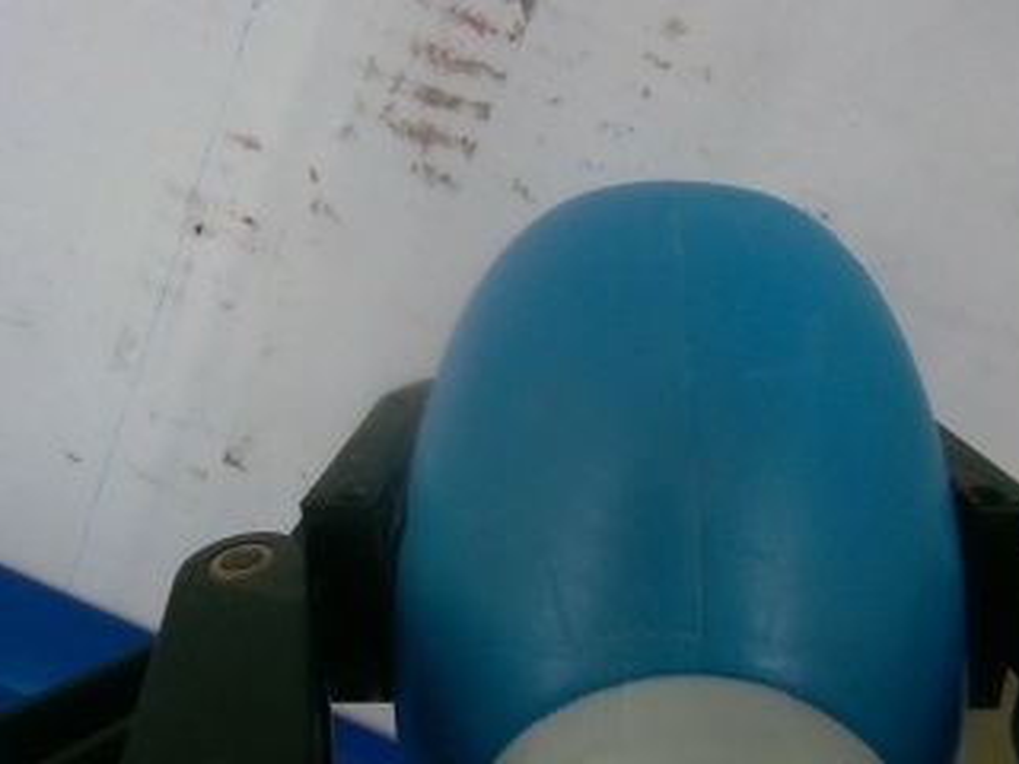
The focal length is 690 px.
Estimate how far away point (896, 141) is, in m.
0.199
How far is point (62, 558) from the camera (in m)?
0.239
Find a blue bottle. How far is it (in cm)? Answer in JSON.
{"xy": [683, 479], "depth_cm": 6.9}
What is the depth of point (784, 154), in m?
0.201
